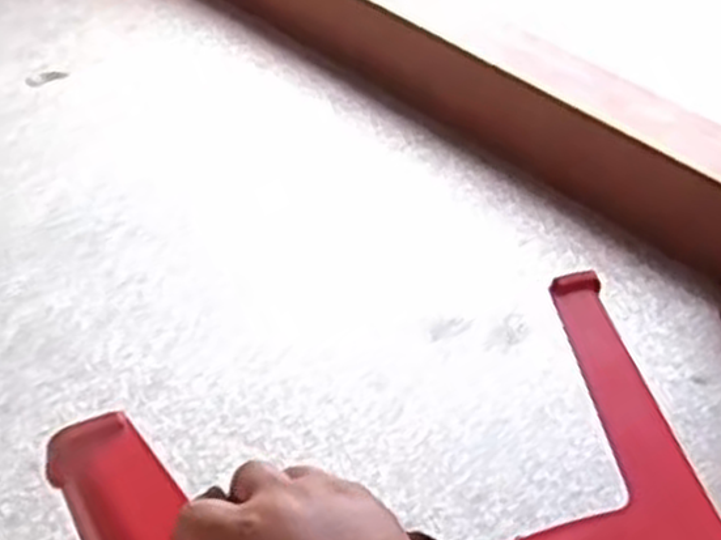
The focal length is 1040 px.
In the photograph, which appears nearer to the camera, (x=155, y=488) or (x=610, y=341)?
(x=155, y=488)

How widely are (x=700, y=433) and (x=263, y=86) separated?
53.84 inches

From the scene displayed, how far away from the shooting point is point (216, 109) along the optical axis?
95.19 inches

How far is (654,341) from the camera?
1.775 metres

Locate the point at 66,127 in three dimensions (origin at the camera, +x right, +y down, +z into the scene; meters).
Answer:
(-0.599, -0.298, 2.287)

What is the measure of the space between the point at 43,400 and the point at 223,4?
4.871 feet

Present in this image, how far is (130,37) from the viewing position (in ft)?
8.532

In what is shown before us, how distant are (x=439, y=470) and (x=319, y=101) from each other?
44.50 inches

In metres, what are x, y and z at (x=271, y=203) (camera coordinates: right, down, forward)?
(-0.174, -0.138, 2.198)

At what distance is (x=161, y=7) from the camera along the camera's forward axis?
277.3 centimetres

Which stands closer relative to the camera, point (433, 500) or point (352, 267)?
point (433, 500)

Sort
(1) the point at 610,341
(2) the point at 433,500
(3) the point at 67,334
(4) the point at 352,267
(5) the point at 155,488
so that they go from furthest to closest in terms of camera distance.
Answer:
1. (4) the point at 352,267
2. (3) the point at 67,334
3. (2) the point at 433,500
4. (1) the point at 610,341
5. (5) the point at 155,488

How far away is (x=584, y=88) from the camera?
2068 mm

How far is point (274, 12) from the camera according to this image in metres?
2.735

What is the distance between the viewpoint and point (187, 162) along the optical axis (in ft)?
7.423

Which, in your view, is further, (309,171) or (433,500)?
(309,171)

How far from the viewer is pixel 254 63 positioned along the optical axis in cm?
261.5

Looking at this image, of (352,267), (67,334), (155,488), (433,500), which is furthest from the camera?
(352,267)

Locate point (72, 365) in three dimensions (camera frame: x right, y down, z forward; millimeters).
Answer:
(-436, 148, 1701)

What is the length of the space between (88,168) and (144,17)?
0.652m

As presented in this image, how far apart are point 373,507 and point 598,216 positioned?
168.8 cm

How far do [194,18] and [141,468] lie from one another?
91.08 inches

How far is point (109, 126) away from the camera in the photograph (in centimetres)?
230.5
